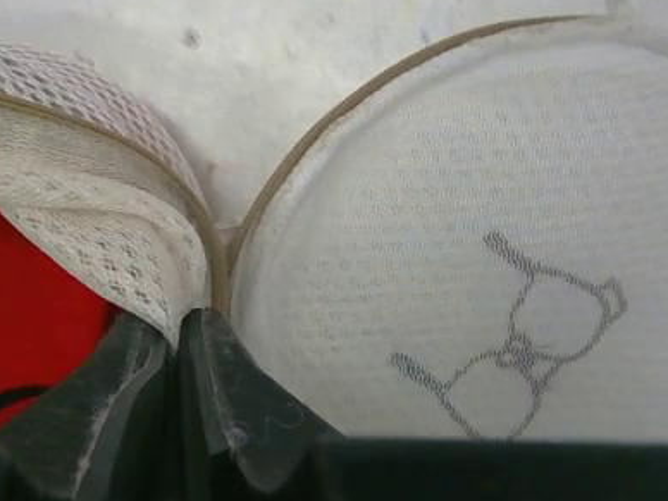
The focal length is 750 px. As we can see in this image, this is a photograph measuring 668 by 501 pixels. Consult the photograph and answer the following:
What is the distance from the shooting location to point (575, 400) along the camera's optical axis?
21.7 centimetres

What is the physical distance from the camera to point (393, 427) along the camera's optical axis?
219mm

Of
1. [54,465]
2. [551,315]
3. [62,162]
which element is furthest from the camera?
[551,315]

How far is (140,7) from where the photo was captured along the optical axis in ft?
0.769

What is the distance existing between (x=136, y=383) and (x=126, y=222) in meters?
0.047

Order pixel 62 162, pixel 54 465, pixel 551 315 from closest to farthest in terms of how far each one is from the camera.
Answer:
pixel 54 465 < pixel 62 162 < pixel 551 315

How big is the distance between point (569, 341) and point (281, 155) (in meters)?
0.095

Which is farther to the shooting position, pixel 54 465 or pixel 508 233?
pixel 508 233

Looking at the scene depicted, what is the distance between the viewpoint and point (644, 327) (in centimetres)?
21.6

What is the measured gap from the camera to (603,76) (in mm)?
219

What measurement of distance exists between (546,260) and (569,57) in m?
0.056

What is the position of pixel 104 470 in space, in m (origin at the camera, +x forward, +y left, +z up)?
(0.069, 0.022, -0.021)

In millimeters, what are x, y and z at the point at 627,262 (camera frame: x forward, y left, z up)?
(216, -76, -3)

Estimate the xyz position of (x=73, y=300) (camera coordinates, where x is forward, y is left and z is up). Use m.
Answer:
(0.171, 0.062, -0.012)

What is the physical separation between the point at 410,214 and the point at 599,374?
0.213ft

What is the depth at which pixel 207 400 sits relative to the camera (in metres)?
0.091

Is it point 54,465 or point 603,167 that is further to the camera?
point 603,167

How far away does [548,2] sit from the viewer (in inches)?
8.78

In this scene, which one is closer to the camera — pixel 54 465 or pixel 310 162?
pixel 54 465

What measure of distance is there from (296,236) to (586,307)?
0.261 ft

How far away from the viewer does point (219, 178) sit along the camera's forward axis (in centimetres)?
23.1

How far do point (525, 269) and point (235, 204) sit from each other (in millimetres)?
85

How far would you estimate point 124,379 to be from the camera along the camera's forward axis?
97mm
